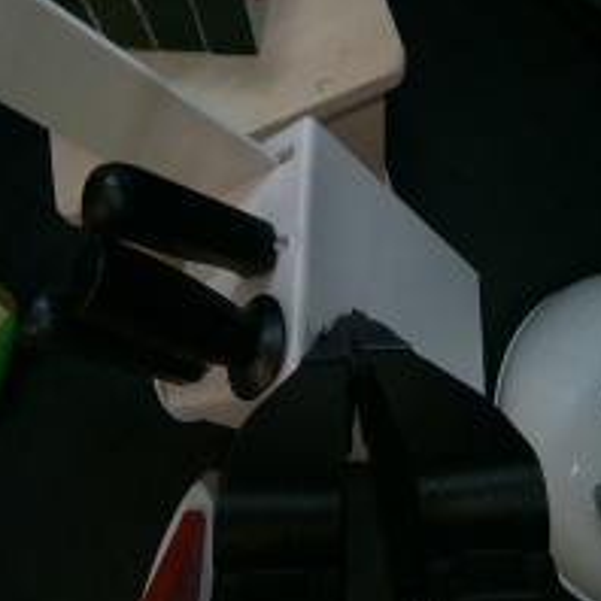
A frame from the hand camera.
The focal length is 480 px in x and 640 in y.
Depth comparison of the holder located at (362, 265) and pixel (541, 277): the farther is pixel (541, 277).
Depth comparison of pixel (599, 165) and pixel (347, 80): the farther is pixel (599, 165).
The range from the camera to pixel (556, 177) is 27.3 cm.
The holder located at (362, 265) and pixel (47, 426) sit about 21.9 cm from each other.
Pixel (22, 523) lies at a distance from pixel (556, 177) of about 33.7 cm.
